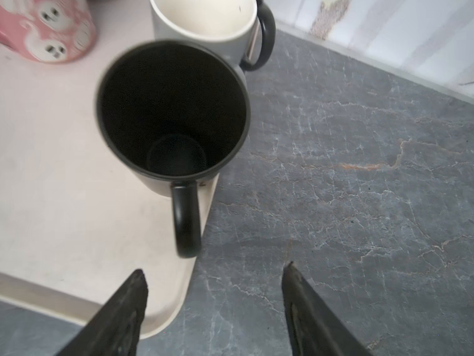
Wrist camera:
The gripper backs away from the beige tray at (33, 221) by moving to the right.
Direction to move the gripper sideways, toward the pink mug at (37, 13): left.
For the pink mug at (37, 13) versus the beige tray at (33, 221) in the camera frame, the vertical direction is up.
